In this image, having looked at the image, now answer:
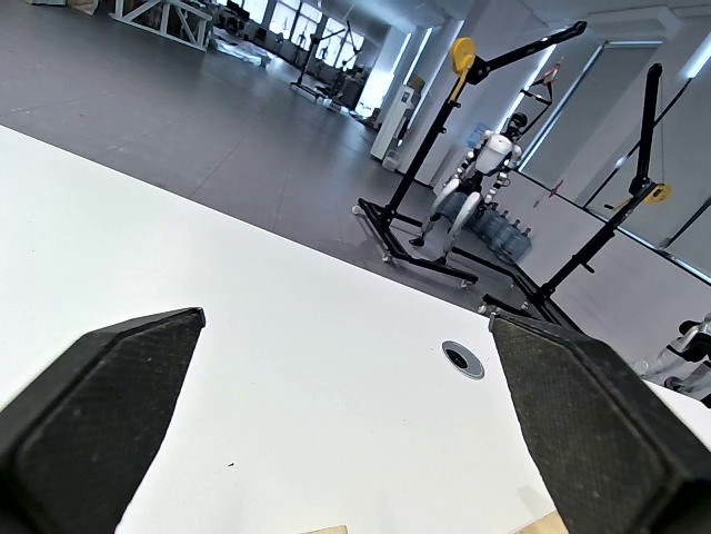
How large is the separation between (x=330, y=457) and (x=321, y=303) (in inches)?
6.72

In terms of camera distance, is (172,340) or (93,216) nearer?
(172,340)

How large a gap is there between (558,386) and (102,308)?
276 mm

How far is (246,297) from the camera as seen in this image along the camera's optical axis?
31.5 cm

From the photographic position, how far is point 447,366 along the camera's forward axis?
1.244 feet

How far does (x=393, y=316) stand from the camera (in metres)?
0.41

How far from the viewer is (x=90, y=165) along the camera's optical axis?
36.7 centimetres

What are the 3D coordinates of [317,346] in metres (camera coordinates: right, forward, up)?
(-0.035, 0.306, -0.050)

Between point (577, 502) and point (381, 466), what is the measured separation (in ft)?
0.65

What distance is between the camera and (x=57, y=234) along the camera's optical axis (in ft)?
0.89

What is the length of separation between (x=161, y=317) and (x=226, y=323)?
0.676 feet

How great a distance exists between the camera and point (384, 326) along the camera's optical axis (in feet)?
1.26

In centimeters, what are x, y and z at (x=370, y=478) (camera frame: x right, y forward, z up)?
(1.0, 22.8, -12.6)

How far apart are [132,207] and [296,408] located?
0.876ft

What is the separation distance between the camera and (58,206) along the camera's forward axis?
296 millimetres

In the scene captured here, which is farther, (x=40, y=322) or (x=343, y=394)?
(x=343, y=394)

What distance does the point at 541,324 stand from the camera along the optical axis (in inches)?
3.19

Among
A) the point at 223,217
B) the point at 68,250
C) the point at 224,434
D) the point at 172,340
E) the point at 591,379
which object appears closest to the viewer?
the point at 591,379

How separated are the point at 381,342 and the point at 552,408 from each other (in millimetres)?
292

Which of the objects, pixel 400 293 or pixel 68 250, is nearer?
pixel 68 250

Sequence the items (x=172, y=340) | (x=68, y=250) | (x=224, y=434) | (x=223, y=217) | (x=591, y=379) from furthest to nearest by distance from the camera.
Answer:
(x=223, y=217) → (x=68, y=250) → (x=224, y=434) → (x=172, y=340) → (x=591, y=379)

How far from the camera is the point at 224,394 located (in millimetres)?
227

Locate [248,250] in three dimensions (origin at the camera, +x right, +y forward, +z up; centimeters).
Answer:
(-12.0, 37.9, 4.6)
